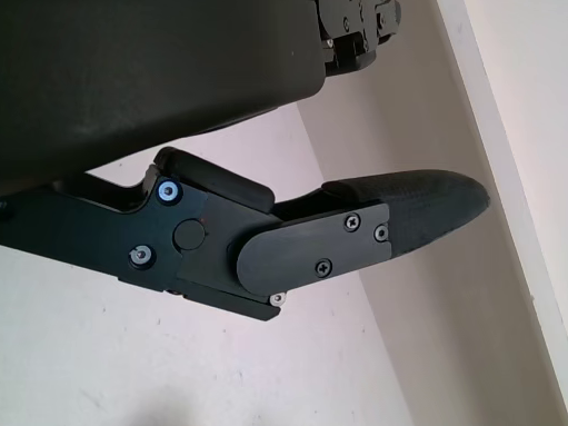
Query: Can you see whether the spot at (167, 235) or the spot at (479, 127) is farther from the camera?
Result: the spot at (479, 127)
Query: Work out how far the spot at (231, 419) is from the camera's viewpoint. Report lengths in metres.
Result: 0.278m
Query: Which is nearer to the camera, would you say: the spot at (319, 144) or the spot at (105, 377)?
Result: the spot at (105, 377)
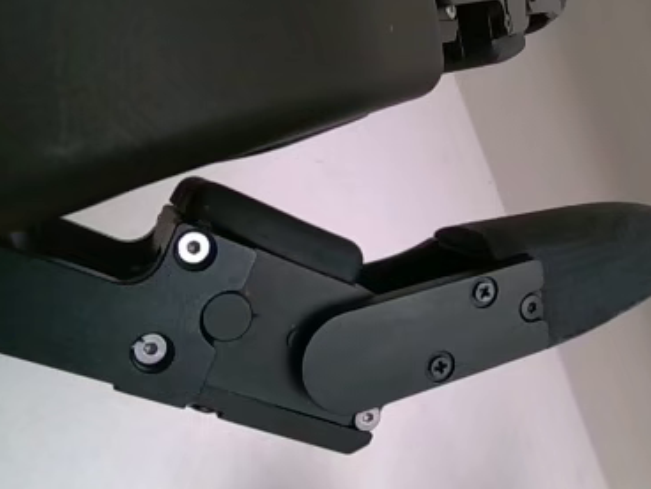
Query: Can you see whether the spot at (582, 433) or the spot at (372, 319) is farther from the camera?
Result: the spot at (582, 433)
Query: Work out how far the spot at (130, 486) is from the camera's viewpoint. Report lengths in metres.
Result: 0.193m
Query: Which is nearer to the camera, would you say: the spot at (239, 472) or the spot at (568, 130)?
Result: the spot at (239, 472)
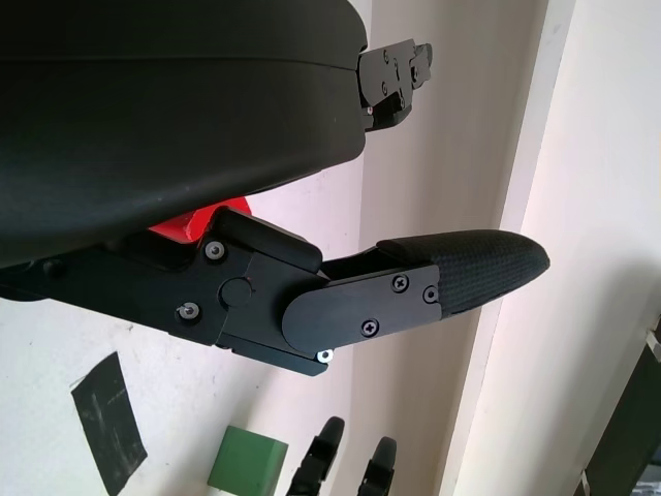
Query: Can you see whether the spot at (541, 435) or the spot at (605, 126) is farther from the camera?
Result: the spot at (541, 435)
Query: Work out how far the spot at (228, 446) is from the camera's viewpoint. Report lengths in metres.
Result: 0.321m
Query: Which is nearer to the camera, would you say: the spot at (504, 377) or the spot at (464, 23)?
Result: the spot at (464, 23)
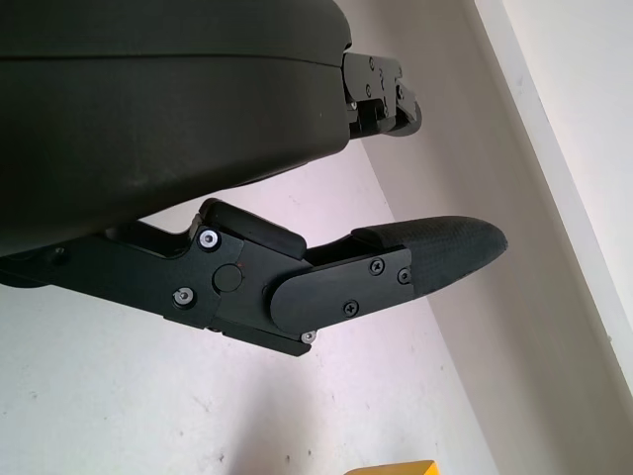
Query: Can you see whether the spot at (478, 339) or the spot at (50, 417) is farther from the camera?
Result: the spot at (478, 339)
Query: Work out how far the spot at (498, 59) is from the camera's viewpoint. Report lengths in metres.
Result: 0.454m
Query: Which is nearer to the camera, would you say: the spot at (159, 324) or the spot at (553, 238)?
Result: the spot at (159, 324)
